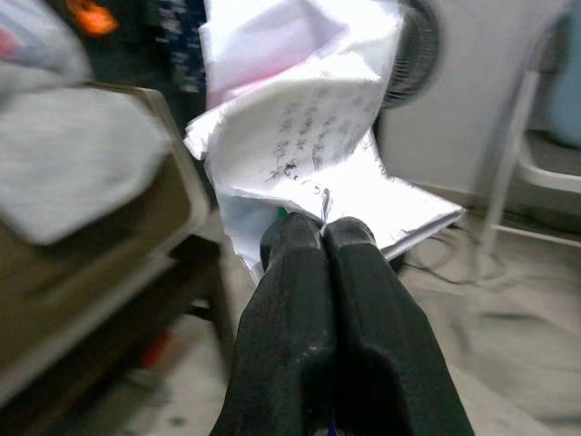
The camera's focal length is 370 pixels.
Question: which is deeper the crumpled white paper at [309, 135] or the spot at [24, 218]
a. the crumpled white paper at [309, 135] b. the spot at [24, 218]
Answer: b.

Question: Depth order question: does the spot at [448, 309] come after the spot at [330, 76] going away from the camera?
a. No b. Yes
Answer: b.

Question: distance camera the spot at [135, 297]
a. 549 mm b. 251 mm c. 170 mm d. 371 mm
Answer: a.

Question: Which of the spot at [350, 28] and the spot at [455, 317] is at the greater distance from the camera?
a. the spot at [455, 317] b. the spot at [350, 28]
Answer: a.

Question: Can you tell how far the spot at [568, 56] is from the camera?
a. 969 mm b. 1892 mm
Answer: a.

